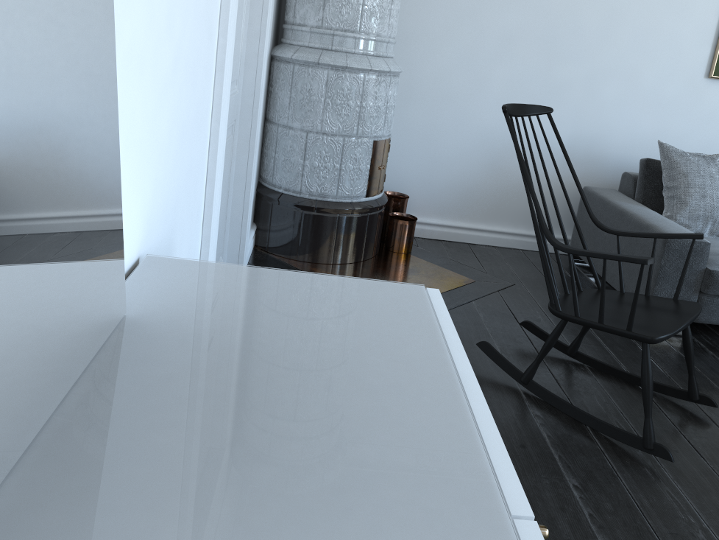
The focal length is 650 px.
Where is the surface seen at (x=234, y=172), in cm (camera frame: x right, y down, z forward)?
(-56, -43, 285)

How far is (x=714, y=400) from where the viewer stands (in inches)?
96.8

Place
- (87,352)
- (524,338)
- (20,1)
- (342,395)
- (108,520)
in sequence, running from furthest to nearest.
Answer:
1. (342,395)
2. (108,520)
3. (524,338)
4. (87,352)
5. (20,1)

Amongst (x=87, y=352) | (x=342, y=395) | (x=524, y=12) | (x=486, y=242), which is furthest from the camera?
(x=342, y=395)

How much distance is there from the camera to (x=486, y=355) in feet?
8.80

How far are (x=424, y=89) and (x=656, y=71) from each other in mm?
1414

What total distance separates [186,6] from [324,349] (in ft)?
29.1

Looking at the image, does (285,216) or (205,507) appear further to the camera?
(205,507)

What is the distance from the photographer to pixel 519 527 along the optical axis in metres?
0.67

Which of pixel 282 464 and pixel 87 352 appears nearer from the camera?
pixel 87 352

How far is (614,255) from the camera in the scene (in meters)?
2.07

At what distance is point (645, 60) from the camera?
12.4ft

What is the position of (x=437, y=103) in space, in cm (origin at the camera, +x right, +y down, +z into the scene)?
(47, -100, 383)

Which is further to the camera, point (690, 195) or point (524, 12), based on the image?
point (524, 12)

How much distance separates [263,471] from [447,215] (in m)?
6.41

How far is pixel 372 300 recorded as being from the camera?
397 inches

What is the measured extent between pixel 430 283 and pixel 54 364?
2735 millimetres

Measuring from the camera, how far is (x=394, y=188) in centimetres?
401

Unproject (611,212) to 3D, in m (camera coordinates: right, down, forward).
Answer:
(1.37, -0.31, 3.51)

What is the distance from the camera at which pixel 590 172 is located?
4.02 m

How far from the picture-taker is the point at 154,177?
1.22m

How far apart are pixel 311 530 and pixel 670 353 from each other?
709 centimetres

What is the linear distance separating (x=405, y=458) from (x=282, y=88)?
7143 mm
